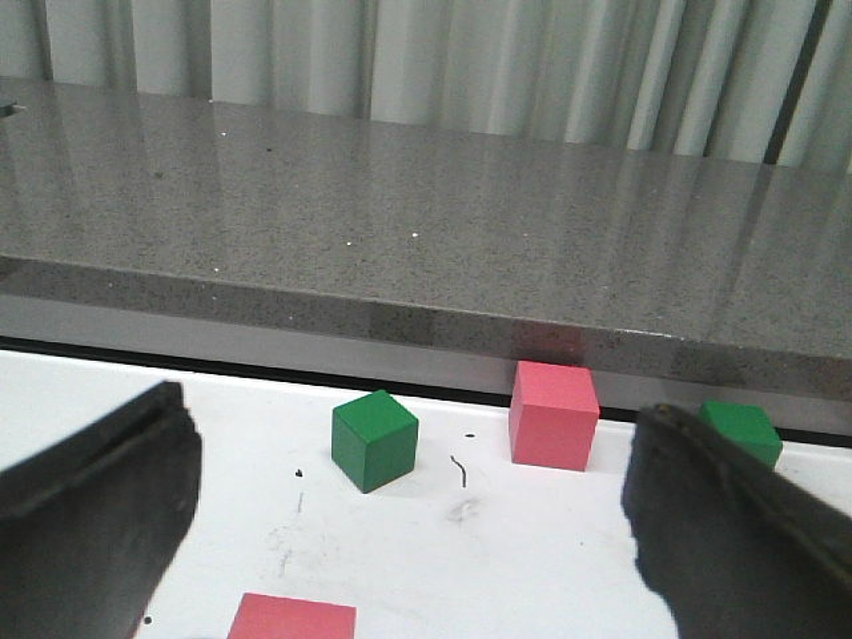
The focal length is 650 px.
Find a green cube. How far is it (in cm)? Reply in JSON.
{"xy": [374, 431], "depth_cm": 47.5}
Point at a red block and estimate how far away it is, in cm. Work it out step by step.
Pixel: (554, 412)
Edges: (548, 466), (559, 366)
Size in pixels = √((559 − 548)² + (466 − 366)²) = 101 px
Physical size ≈ 8.2 cm
Depth = focal length × physical size / size in pixels = 650 × 8.2 / 101 = 52.8 cm
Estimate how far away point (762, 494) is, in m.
0.076
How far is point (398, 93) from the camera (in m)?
1.111
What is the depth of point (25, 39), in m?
1.123
